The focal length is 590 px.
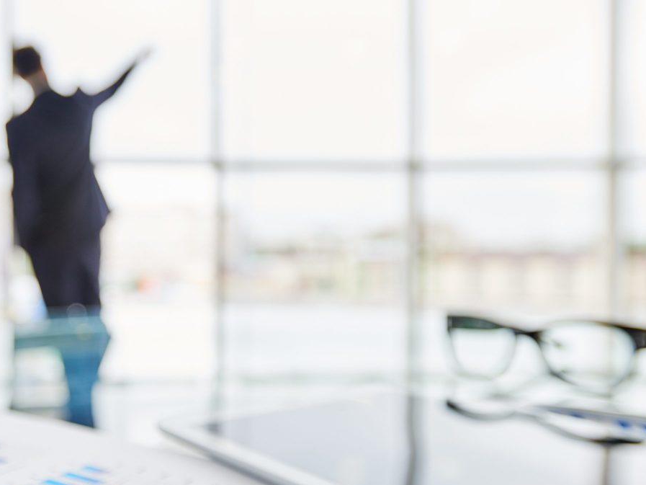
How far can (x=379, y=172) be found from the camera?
342 cm

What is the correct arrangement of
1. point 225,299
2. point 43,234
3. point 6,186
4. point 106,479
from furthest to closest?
point 225,299 > point 6,186 > point 43,234 > point 106,479

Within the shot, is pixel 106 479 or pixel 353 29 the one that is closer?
pixel 106 479

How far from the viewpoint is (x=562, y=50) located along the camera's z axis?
368 cm

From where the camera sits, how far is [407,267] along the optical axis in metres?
3.55

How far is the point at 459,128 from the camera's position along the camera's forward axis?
351 centimetres

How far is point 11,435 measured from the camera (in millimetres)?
434

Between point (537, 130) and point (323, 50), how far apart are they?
1.25 metres

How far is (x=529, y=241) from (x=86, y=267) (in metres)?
2.52

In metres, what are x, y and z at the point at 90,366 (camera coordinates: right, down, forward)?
(-0.37, 0.20, 0.87)

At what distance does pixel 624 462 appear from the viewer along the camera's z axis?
0.46 metres

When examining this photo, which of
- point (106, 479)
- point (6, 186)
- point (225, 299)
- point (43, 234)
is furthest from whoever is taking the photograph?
point (225, 299)

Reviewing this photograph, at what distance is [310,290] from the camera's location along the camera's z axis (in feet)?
11.3

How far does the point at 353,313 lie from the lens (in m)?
2.56

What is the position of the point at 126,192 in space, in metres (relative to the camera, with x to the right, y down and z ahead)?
(-1.10, -0.28, 3.14)

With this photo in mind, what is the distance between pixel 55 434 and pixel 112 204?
8.92ft

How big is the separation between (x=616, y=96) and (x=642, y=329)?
2953 mm

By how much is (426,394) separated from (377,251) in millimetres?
2883

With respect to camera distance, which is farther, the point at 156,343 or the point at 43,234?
the point at 43,234

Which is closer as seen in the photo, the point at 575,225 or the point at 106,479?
the point at 106,479

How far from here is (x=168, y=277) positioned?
329 centimetres

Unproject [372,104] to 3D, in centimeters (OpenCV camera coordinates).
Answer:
(24, -76, 350)

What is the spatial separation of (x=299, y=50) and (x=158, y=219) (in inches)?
50.6
